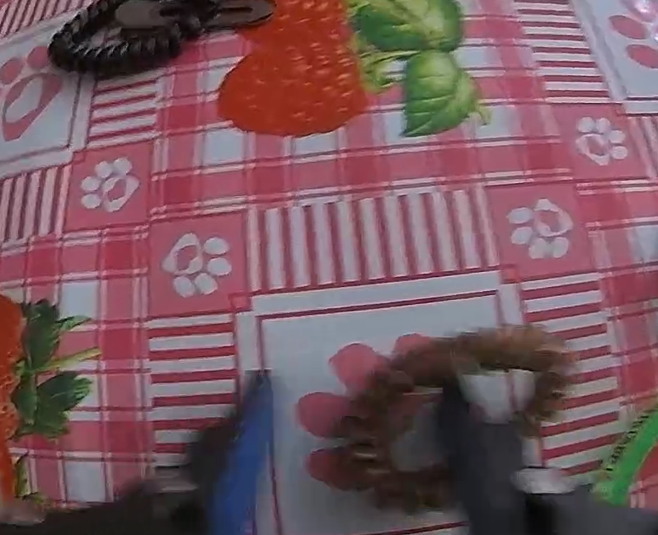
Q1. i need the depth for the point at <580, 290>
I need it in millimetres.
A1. 132 mm from the camera.

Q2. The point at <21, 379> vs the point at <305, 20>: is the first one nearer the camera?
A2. Yes.

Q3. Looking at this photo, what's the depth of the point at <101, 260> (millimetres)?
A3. Somewhere near 142 mm.

